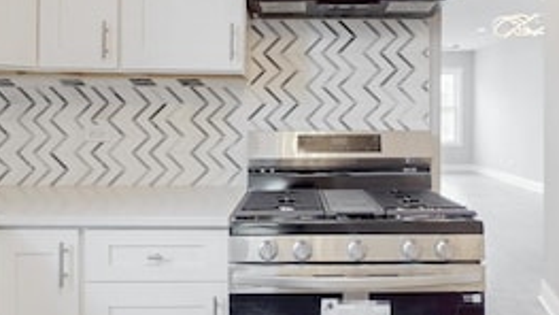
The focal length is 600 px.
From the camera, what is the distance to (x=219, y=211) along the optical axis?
1.96m

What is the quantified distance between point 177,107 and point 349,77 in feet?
2.38

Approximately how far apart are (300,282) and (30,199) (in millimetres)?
1064

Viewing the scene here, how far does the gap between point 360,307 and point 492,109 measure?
413 inches

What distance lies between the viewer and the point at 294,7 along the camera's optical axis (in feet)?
7.33

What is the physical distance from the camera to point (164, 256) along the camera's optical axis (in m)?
1.90

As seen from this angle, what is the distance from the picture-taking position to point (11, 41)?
2.11m

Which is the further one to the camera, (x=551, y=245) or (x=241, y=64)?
(x=551, y=245)

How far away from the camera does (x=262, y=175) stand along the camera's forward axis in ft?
7.86

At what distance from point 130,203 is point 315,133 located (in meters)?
0.78

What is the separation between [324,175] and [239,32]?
2.14 feet

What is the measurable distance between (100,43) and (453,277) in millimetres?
1452

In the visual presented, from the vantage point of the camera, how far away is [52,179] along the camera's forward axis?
8.27ft

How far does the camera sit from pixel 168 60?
2.19 meters

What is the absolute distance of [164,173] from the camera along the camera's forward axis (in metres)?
2.51

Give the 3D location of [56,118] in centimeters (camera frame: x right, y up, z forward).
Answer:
(-92, 17, 251)

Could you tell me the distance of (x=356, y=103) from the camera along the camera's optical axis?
2.45m

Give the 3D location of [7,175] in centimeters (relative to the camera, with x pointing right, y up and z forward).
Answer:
(-113, -7, 253)

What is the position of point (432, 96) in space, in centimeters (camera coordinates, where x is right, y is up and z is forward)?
(63, 25, 243)

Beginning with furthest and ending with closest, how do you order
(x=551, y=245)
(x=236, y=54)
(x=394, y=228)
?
(x=551, y=245), (x=236, y=54), (x=394, y=228)

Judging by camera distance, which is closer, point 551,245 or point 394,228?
point 394,228

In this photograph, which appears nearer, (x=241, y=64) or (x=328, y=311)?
(x=328, y=311)

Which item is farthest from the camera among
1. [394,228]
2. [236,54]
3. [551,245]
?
[551,245]
